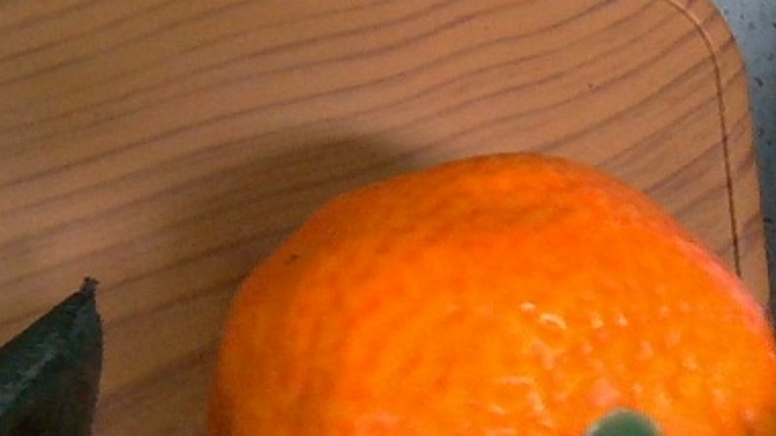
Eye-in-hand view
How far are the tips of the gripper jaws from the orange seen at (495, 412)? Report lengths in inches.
0.9 in
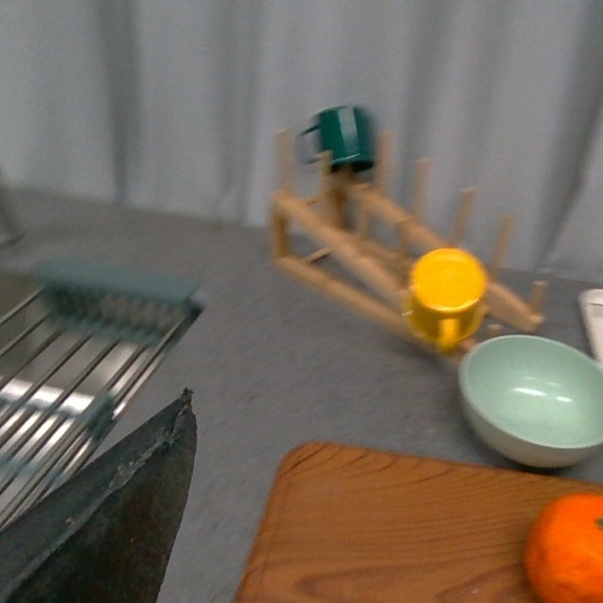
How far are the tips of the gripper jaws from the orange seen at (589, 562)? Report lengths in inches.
11.5 in
